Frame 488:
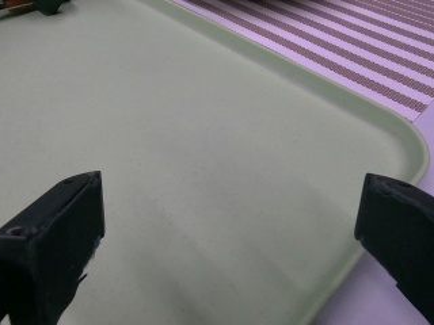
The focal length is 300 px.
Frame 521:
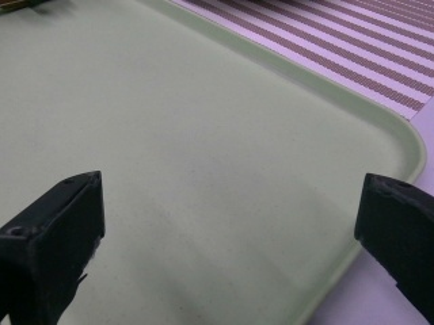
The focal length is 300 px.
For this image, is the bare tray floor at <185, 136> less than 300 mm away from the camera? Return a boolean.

True

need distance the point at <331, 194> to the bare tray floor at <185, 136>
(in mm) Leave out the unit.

88

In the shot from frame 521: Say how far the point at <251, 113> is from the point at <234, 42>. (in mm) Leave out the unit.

76

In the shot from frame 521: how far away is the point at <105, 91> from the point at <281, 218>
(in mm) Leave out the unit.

147

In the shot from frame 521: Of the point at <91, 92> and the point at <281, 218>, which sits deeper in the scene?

point at <91, 92>

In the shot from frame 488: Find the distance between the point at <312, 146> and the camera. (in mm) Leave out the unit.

175

